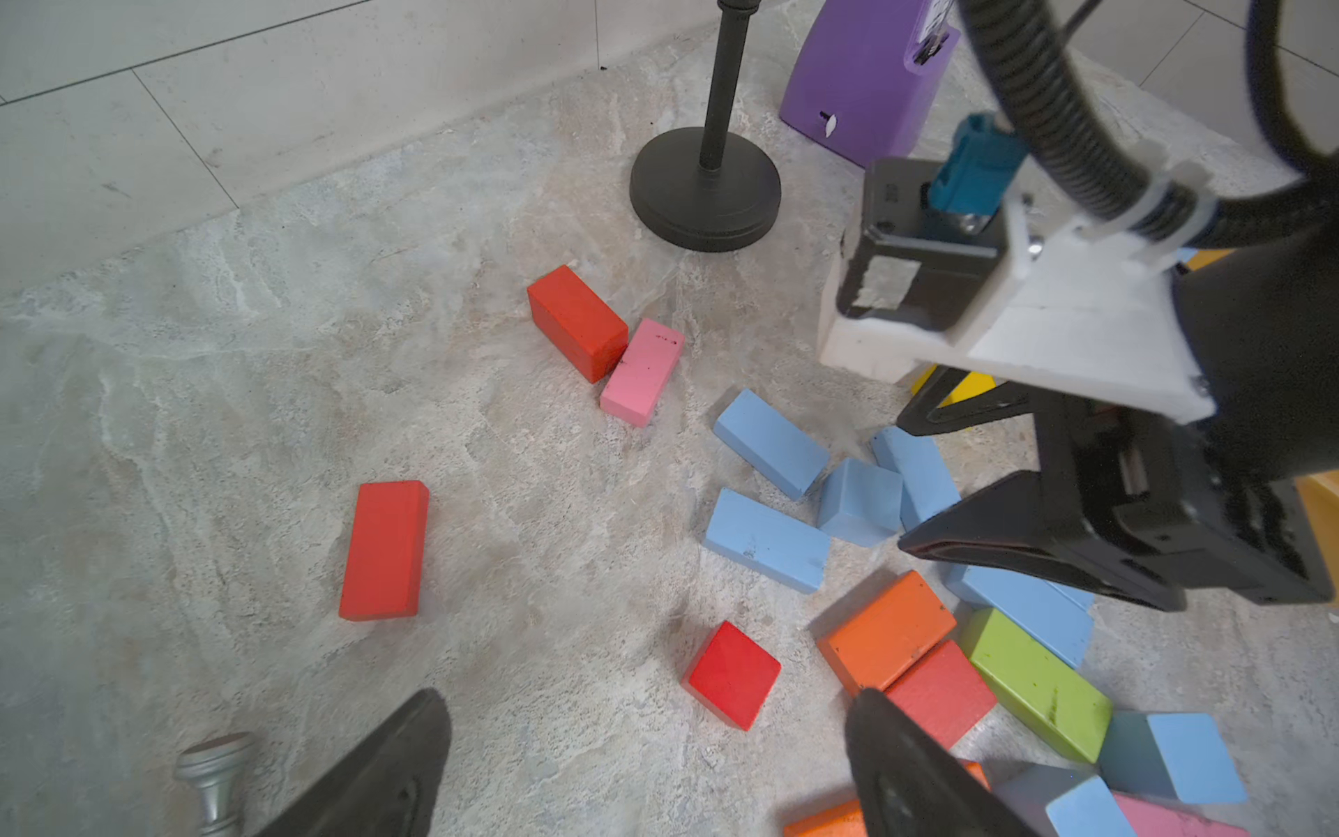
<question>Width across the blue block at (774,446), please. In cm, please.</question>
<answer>3.0 cm.</answer>
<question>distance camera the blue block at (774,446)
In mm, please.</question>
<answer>247 mm.</answer>
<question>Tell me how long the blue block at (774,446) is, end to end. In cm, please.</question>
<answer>5.7 cm.</answer>
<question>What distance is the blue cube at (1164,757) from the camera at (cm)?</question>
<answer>18.7 cm.</answer>
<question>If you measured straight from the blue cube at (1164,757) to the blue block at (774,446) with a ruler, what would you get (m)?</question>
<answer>0.191 m.</answer>
